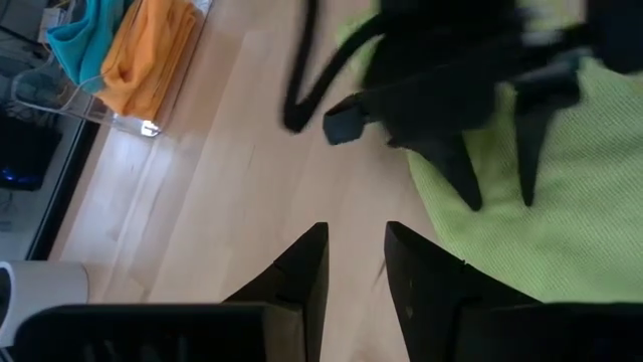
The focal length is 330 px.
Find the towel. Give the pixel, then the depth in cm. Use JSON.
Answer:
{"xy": [593, 201], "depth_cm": 19.6}

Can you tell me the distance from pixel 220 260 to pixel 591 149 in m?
0.311

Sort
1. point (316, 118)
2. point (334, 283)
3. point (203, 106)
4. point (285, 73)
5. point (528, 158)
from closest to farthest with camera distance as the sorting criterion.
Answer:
point (528, 158) < point (334, 283) < point (316, 118) < point (285, 73) < point (203, 106)

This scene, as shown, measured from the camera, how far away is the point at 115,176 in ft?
1.451

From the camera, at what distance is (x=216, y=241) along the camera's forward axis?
1.079 feet

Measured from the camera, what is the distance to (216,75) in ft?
1.278

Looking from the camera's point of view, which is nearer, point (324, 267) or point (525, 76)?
point (324, 267)

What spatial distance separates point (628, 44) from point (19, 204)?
3.074m

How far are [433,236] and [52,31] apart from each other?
0.433 metres

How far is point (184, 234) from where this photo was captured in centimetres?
35.3

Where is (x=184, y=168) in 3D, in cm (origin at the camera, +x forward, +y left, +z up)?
(37.9, 16.3, 1.9)

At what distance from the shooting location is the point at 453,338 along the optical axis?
6.1 cm

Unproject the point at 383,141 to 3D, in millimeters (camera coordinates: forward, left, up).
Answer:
(269, -49, 36)

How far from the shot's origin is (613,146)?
197 mm

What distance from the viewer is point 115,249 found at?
1.328 ft

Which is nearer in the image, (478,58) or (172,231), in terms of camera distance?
(478,58)

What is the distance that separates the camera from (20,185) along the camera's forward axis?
2.153 m

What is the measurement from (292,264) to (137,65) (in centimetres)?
39.6
